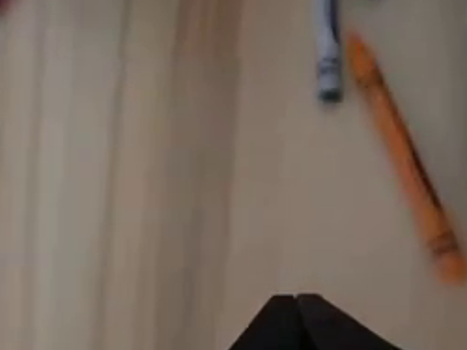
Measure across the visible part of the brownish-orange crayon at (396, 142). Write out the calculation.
Physical size ≈ 9.2 cm
Edge pixels: (349, 39), (460, 282)
Size in the image = √((460 − 349)² + (282 − 39)²) = 267 px
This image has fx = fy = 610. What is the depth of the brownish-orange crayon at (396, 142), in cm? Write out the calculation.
Depth = focal length × physical size ÷ size in the image = 610 × 9.2 ÷ 267 = 21.0 cm
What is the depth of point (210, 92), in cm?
23.3
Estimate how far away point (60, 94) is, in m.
0.252
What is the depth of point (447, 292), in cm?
20.3
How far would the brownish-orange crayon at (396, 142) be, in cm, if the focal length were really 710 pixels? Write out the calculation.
Depth = focal length × physical size ÷ size in the image = 710 × 9.2 ÷ 267 = 24.5 cm
